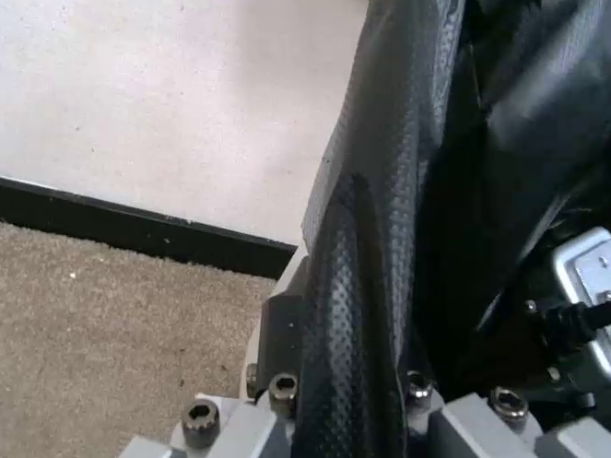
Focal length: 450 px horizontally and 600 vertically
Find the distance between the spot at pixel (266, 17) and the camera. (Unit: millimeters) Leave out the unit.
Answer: 477
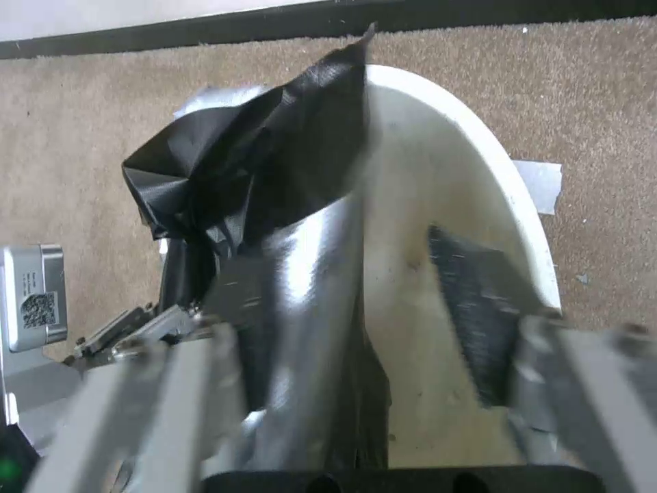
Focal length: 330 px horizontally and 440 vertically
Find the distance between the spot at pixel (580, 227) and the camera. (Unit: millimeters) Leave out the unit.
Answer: 389
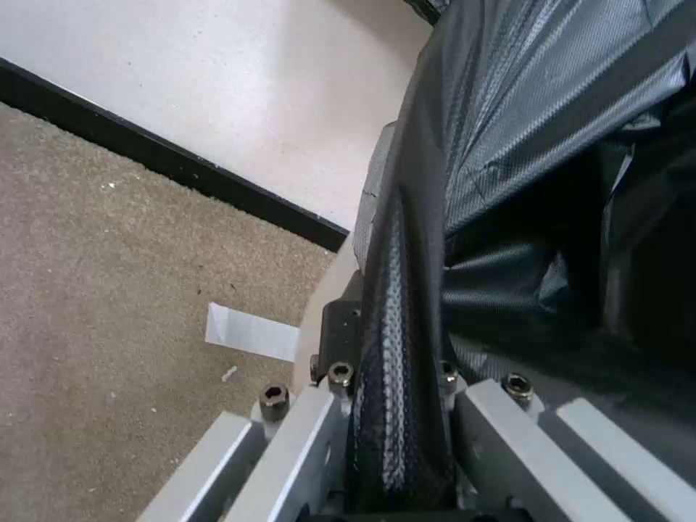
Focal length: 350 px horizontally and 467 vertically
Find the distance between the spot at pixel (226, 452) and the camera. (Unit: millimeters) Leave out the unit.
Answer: 81
